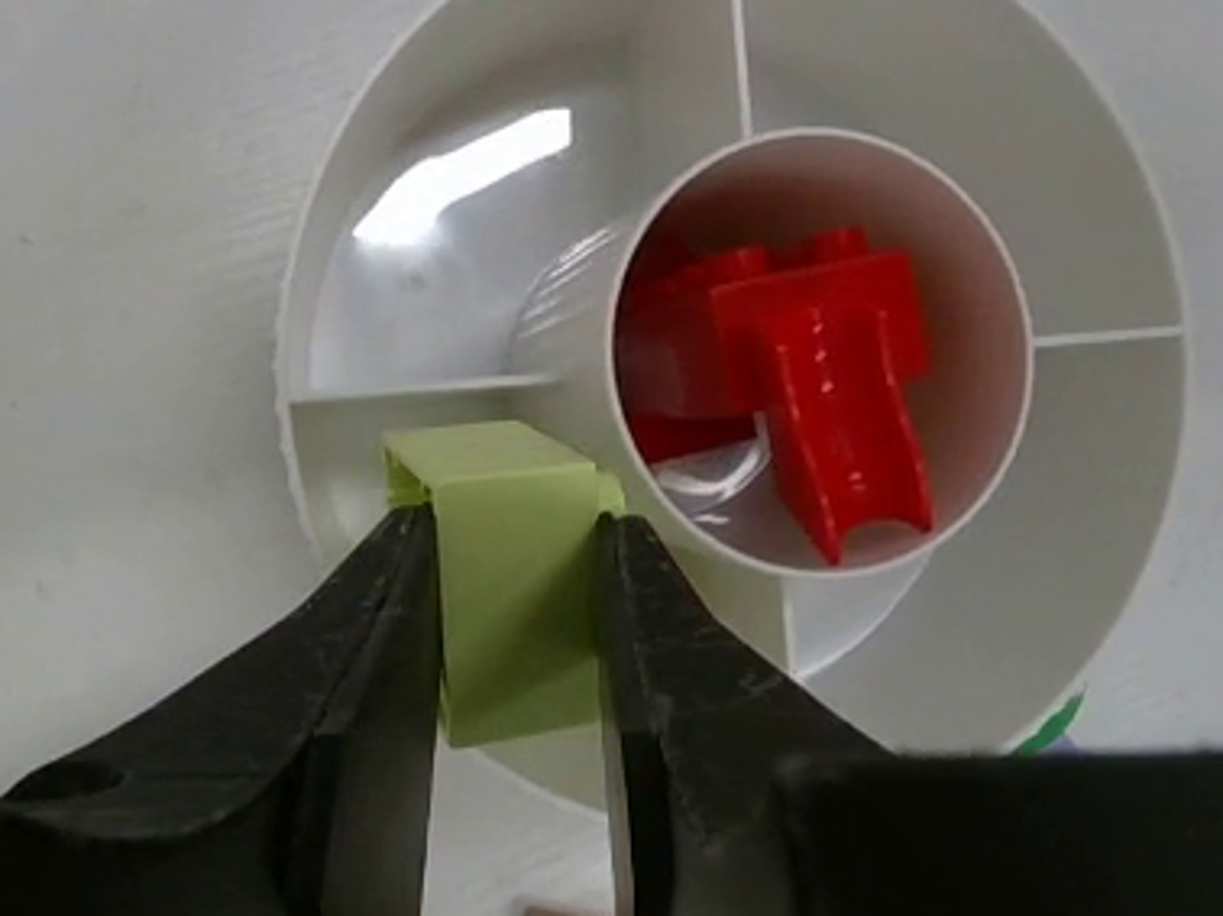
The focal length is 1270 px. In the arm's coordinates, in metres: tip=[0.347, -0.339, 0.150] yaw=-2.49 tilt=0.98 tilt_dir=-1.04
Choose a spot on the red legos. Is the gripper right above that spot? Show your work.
Red legos: pixel (816, 386)
Going straight down, the gripper lands at: (516, 541)
Gap right in the image: about 0.044 m
Gap up in the image: about 0.019 m
Image right, in the arm's axes = (cos(yaw), sin(yaw)) = (cos(-2.49), sin(-2.49)) = (-0.795, -0.606)
Image up, in the arm's axes = (-sin(yaw), cos(yaw)) = (0.606, -0.795)
Move = gap right * image right + gap up * image up = 0.044 * (-0.795, -0.606) + 0.019 * (0.606, -0.795) = (-0.023, -0.042) m
Goal = tip + move = (0.347, -0.339) + (-0.023, -0.042) = (0.324, -0.381) m
Distance to move = sqrt((-0.023)^2 + (-0.042)^2) = 0.048 m
Lined up (within 0.02 m)? 0.048 >= 0.02, so no
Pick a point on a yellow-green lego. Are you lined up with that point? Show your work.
Yellow-green lego: pixel (509, 597)
Going straight down, the gripper lands at: (516, 541)
Gap right in the image: about -0.001 m
Gap up in the image: about -0.007 m
Image right, in the arm's axes = (cos(yaw), sin(yaw)) = (cos(-2.49), sin(-2.49)) = (-0.795, -0.606)
Image up, in the arm's axes = (-sin(yaw), cos(yaw)) = (0.606, -0.795)
Move = gap right * image right + gap up * image up = -0.001 * (-0.795, -0.606) + (-0.007) * (0.606, -0.795) = (-0.003, 0.006) m
Goal = tip + move = (0.347, -0.339) + (-0.003, 0.006) = (0.344, -0.333) m
Distance to move = sqrt((-0.003)^2 + 0.006^2) = 0.007 m
Lined up (within 0.02 m)? 0.007 < 0.02, so yes
